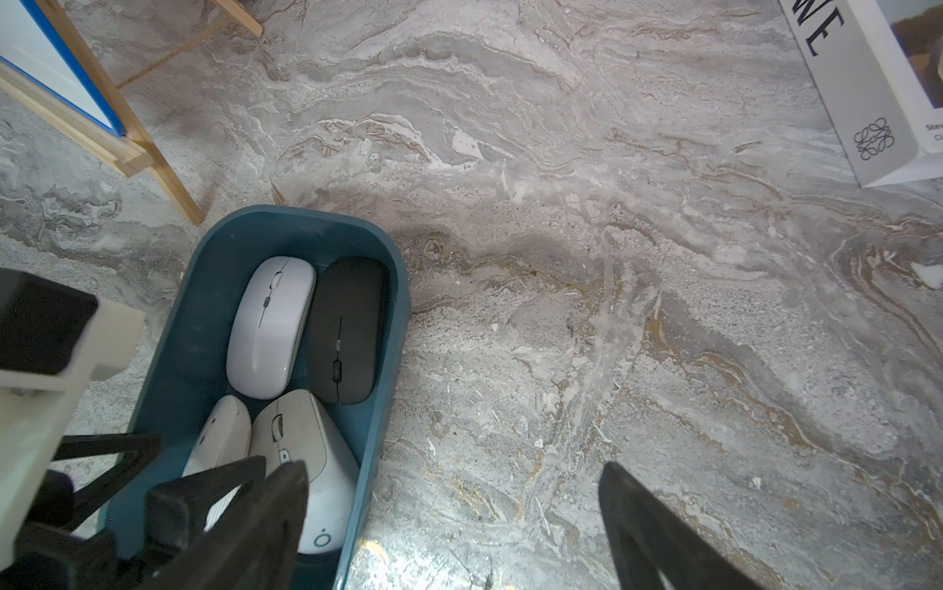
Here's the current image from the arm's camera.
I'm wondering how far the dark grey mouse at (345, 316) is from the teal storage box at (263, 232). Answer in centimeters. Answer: about 9.2 cm
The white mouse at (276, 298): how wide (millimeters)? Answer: about 56 mm
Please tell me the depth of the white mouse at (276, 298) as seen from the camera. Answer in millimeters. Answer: about 267 mm
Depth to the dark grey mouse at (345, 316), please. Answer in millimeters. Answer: about 256 mm
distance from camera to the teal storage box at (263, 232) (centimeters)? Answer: about 26.3 cm
